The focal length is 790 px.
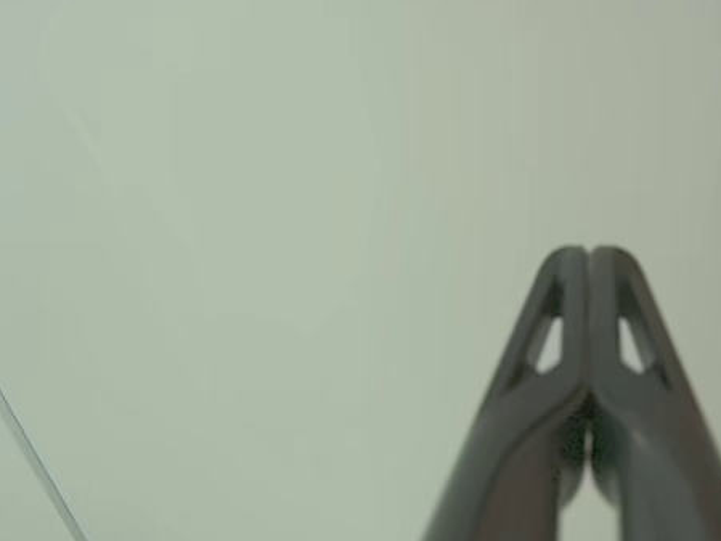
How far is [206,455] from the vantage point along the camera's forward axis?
4.067ft

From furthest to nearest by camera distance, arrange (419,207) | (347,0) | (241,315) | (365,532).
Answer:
(365,532)
(241,315)
(419,207)
(347,0)

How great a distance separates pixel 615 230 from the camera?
0.778 meters

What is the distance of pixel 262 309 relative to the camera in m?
1.018

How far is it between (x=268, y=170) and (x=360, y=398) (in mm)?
340

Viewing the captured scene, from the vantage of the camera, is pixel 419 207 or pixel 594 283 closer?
pixel 594 283

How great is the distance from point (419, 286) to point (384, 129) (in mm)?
200

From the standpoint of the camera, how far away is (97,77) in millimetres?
879

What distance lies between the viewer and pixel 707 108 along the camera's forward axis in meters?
0.669

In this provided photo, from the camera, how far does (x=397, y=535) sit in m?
1.238

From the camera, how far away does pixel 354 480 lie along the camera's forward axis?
1180 millimetres

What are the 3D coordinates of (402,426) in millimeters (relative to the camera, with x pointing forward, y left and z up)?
(1079, -56, -203)

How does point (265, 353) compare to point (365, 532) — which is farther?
point (365, 532)

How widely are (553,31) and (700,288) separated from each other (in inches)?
12.82

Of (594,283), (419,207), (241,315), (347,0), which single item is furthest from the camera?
(241,315)

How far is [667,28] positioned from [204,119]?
472 millimetres

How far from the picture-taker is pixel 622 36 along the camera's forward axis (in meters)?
0.658

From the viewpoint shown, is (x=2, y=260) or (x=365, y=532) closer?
(x=2, y=260)

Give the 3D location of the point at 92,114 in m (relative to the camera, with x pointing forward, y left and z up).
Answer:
(0.911, 0.265, 0.162)

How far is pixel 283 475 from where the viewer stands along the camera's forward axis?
4.001ft

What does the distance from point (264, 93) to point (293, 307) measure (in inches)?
10.94

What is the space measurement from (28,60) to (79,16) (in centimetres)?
8.6

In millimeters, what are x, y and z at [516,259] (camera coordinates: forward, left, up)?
(846, -164, 12)
